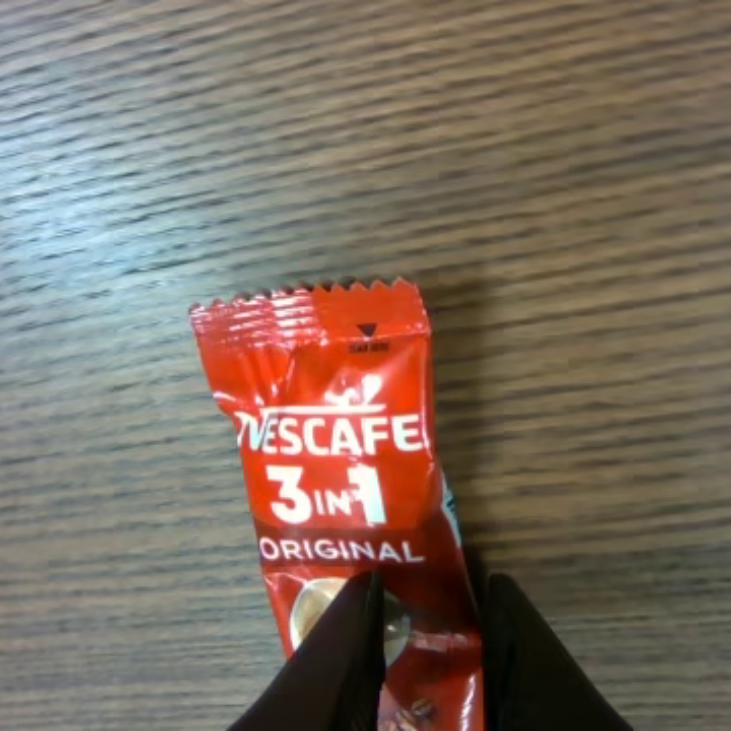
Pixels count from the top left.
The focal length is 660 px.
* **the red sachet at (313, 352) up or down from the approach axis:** Up.
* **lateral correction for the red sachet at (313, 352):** Left.
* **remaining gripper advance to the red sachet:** 0.8 cm.
